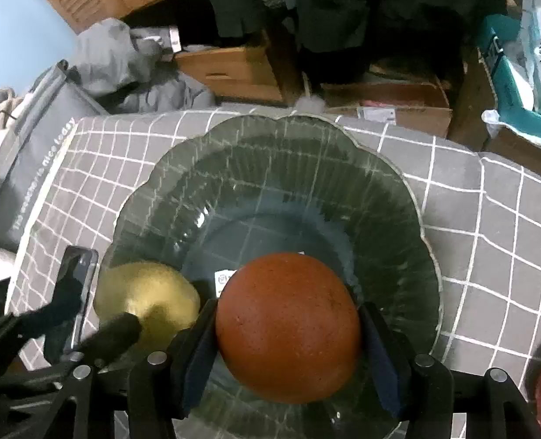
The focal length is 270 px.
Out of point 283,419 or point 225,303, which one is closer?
point 225,303

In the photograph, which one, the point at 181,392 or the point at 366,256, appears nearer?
the point at 181,392

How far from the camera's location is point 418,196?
6.48 inches

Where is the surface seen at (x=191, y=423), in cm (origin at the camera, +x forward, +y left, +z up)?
(16.6, 6.9, -16.3)

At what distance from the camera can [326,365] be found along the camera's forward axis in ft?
0.271

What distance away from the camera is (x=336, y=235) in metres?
0.178

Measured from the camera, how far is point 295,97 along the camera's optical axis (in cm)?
72.0

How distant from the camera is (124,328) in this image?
0.123 meters

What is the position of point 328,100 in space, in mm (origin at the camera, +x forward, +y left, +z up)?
(593, -132, 288)

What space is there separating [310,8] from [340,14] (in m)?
0.041

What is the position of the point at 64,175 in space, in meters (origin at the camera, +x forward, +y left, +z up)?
(0.341, 0.337, 0.077)

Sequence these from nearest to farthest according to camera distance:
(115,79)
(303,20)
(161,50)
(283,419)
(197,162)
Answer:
(283,419) < (197,162) < (303,20) < (115,79) < (161,50)

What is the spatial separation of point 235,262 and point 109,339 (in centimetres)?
11.3

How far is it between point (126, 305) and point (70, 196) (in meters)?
0.277

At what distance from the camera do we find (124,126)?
301 millimetres

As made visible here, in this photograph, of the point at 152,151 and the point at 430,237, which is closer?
the point at 430,237

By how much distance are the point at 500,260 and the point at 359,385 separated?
0.123m

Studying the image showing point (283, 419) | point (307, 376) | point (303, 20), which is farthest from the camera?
point (303, 20)

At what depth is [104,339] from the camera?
0.352 ft

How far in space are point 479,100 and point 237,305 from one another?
436 millimetres

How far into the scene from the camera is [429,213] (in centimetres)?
15.8

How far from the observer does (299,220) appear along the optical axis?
0.196m

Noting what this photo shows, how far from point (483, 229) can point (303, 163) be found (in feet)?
0.450
